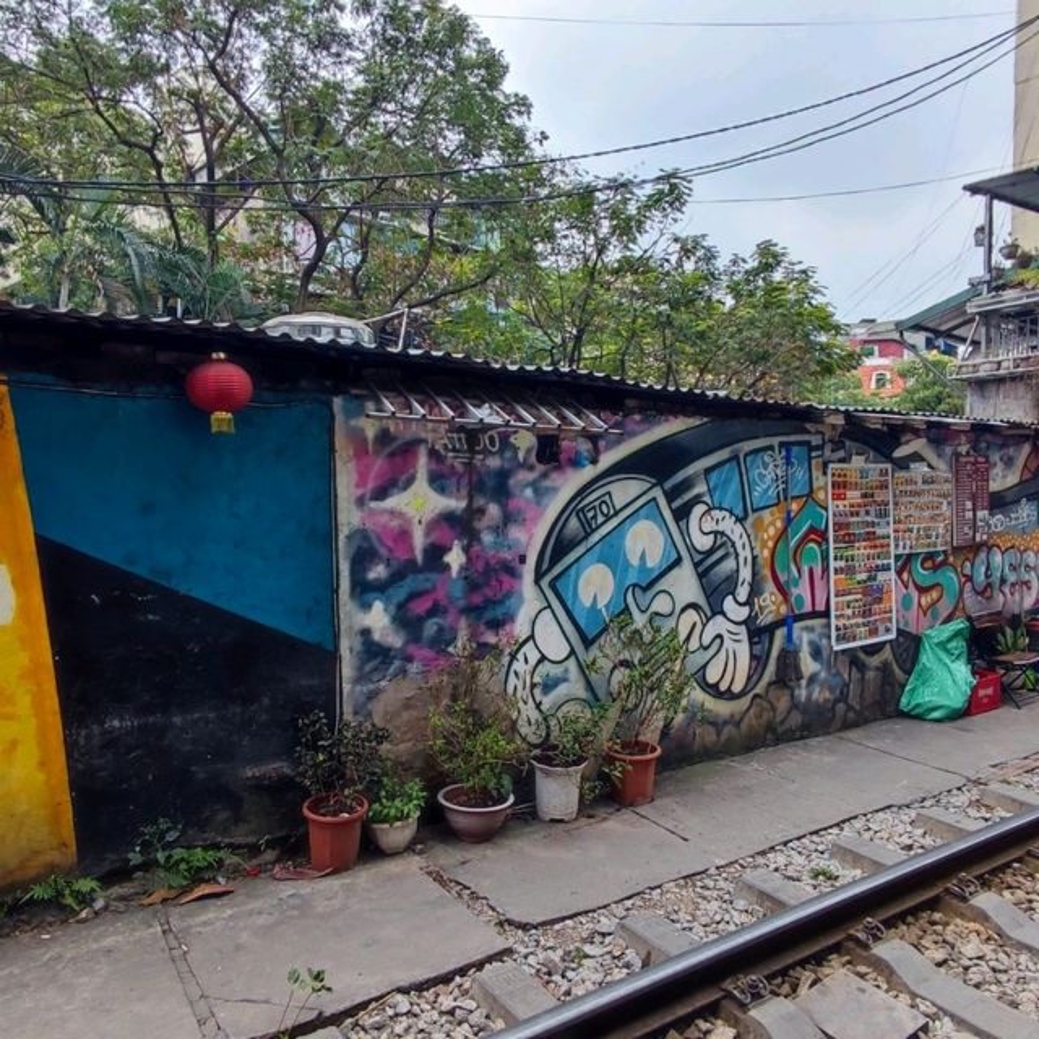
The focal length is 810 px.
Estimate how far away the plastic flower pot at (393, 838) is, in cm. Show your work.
Endpoints: (369, 833), (417, 833)
Actual span ≈ 27.7 cm
Span in the image = 417 − 369 = 48 px
Distance from the camera = focal length × actual span ÷ span in the image = 810 × 27.7 ÷ 48 = 467.4 cm
